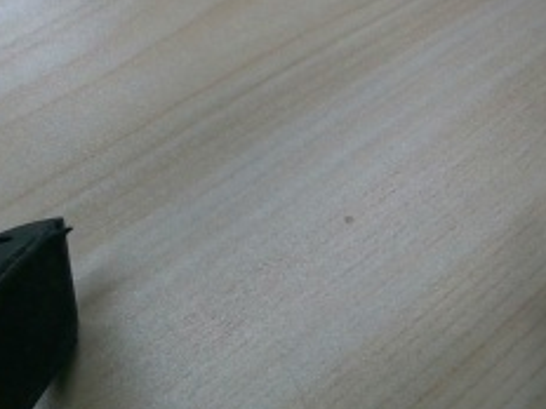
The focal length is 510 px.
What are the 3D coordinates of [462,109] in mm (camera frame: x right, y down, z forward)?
(45, -23, 121)

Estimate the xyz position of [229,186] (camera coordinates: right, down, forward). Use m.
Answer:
(-0.009, -0.004, 0.112)

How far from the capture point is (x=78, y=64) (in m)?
0.13

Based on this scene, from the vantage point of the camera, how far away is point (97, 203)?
0.363ft

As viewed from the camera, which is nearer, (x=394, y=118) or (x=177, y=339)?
(x=177, y=339)

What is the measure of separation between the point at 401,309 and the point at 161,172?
0.193 feet

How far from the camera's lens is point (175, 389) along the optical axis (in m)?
0.09

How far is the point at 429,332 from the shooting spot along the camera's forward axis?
98mm

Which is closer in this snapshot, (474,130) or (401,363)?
(401,363)

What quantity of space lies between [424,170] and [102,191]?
0.07 metres

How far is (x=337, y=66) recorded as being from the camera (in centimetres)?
12.7

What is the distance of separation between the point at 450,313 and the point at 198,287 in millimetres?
50

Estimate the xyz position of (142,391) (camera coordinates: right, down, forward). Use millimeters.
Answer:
(-24, 34, 94)

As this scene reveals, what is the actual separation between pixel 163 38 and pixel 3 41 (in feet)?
0.14

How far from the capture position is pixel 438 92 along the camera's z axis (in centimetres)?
12.3

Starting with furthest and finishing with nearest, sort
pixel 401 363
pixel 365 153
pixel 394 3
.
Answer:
pixel 394 3
pixel 365 153
pixel 401 363

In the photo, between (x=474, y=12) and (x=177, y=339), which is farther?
(x=474, y=12)

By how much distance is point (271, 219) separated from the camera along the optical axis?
10.9 cm

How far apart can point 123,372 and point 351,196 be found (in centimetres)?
5.8

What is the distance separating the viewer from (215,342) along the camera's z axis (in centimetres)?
9.8

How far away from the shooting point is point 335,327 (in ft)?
0.32

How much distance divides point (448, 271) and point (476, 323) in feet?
0.04

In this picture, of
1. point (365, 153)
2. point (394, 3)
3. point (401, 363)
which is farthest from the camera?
point (394, 3)
